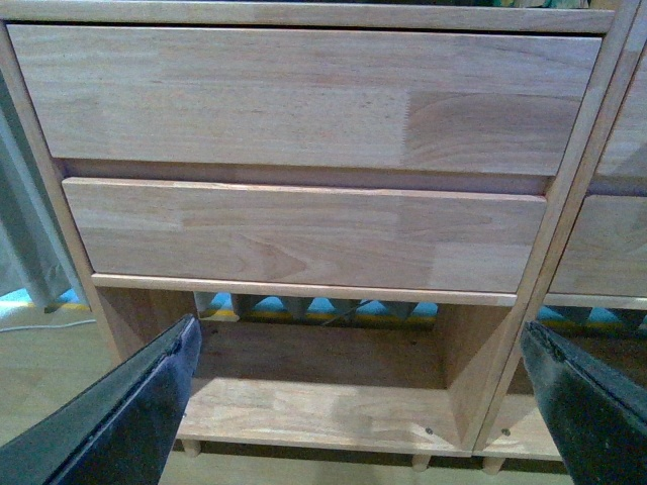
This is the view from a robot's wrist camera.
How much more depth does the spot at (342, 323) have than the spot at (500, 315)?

Close to 389 millimeters.

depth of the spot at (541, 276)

Depth: 474 millimeters.

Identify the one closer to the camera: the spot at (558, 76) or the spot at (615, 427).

The spot at (615, 427) sits closer.

